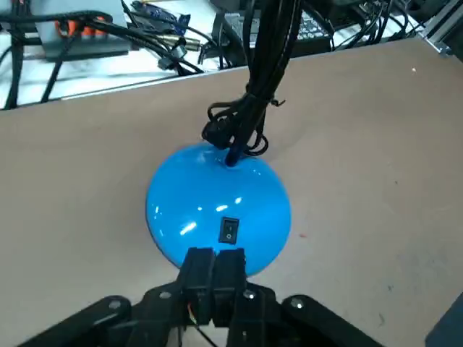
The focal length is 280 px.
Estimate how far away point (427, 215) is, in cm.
34.6
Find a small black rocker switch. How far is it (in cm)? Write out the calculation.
Location: (229, 230)
Edges: (227, 243), (230, 217)
Size in pixels = sqrt((230 - 227)^2 + (243 - 217)^2) = 26 px
Real size: about 2.1 cm
Distance from the camera = focal length * real size / size in pixels = 280 * 2.1 / 26 = 22.6 cm
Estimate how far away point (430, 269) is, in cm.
30.6
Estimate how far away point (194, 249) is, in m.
0.140
